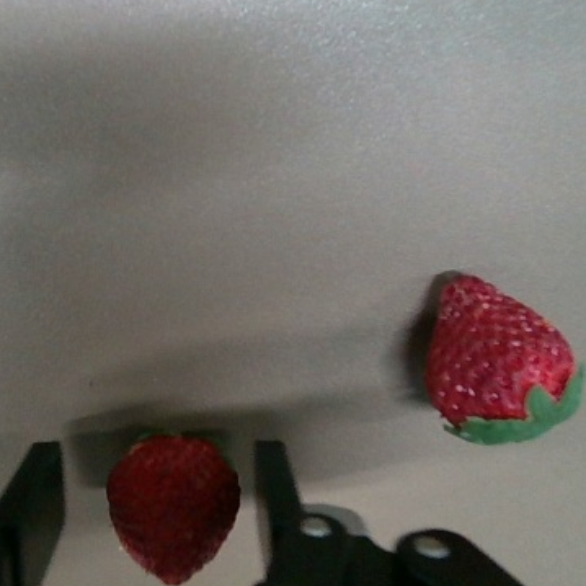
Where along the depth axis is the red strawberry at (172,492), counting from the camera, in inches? Around 5.5 inches.
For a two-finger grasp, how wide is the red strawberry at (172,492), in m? Around 0.030 metres.
